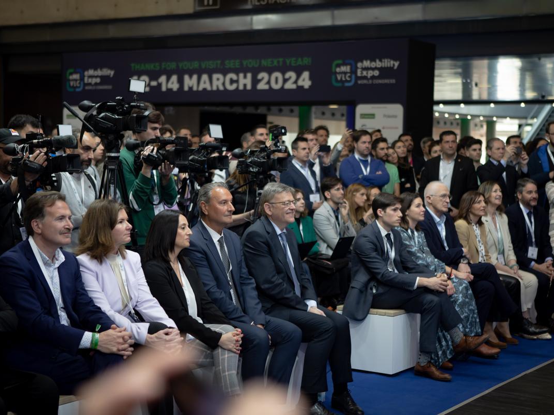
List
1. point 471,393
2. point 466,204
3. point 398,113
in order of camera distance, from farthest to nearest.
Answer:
point 398,113, point 466,204, point 471,393

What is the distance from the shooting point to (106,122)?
442cm

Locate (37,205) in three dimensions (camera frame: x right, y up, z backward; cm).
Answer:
(-112, 1, -351)

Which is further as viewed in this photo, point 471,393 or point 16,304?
point 471,393

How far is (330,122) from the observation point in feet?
53.0

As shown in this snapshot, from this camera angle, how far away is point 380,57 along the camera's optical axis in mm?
10133

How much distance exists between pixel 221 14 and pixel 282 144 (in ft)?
21.6

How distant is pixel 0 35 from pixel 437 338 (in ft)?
37.8

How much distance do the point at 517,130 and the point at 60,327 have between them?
2174 cm

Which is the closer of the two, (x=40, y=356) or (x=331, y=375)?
(x=40, y=356)

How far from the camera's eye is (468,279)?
6.05m

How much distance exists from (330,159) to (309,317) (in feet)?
13.2

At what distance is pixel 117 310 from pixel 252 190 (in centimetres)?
238

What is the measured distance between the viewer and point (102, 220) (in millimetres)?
3803

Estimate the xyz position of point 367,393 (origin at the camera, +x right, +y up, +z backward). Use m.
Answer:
(0.60, -1.24, -4.97)

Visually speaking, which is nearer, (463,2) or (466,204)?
(466,204)

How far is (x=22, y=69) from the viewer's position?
47.5 feet

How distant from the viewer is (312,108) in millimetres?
15946

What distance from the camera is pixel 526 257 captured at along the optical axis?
7258 mm

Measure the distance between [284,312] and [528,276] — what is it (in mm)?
3192

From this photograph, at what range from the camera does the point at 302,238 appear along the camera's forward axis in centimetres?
664

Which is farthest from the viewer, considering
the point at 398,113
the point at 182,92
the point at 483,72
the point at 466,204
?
the point at 483,72

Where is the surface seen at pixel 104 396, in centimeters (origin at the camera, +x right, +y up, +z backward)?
(-36, -40, -158)
